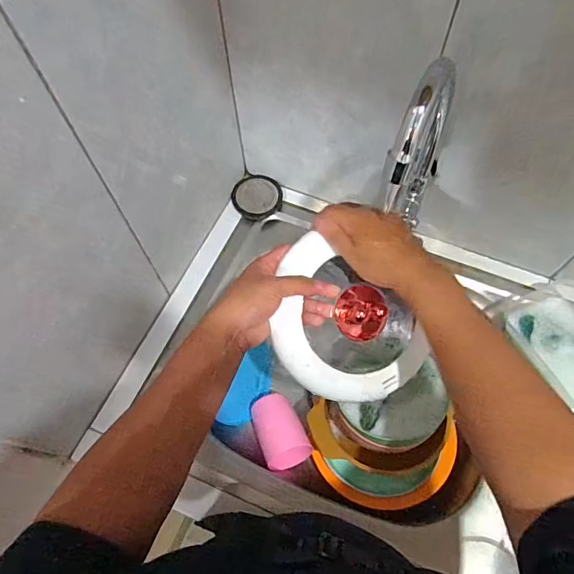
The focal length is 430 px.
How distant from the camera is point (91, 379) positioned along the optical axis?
51.2 centimetres

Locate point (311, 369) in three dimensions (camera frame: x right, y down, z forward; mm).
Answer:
(26, 87, 430)

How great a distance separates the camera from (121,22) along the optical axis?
0.394 m

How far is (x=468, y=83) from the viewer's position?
462 millimetres

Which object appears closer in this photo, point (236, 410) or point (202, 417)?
point (202, 417)

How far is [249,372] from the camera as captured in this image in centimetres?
66.0

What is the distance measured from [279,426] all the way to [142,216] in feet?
1.058

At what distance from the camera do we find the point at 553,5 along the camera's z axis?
0.395m

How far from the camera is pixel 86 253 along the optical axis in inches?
17.39

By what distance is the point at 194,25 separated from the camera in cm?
48.5

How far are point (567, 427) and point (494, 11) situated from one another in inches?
14.17

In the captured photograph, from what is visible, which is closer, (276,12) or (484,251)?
(276,12)

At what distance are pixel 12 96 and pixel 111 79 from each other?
0.100 m

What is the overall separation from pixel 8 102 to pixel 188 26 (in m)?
0.222

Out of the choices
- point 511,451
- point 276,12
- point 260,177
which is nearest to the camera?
point 511,451

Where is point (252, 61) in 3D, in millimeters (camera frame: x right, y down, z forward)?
(-40, -265, 567)

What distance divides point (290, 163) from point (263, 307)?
1.116 feet

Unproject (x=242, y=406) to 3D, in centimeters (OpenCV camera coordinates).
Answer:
(-6.8, 19.2, 65.9)

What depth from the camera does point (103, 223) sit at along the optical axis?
1.480 feet

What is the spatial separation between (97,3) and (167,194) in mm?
205

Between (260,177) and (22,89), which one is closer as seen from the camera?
(22,89)

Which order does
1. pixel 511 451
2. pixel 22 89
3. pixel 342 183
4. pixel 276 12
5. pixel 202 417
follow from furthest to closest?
pixel 342 183 → pixel 276 12 → pixel 202 417 → pixel 22 89 → pixel 511 451

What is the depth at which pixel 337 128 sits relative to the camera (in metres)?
0.578
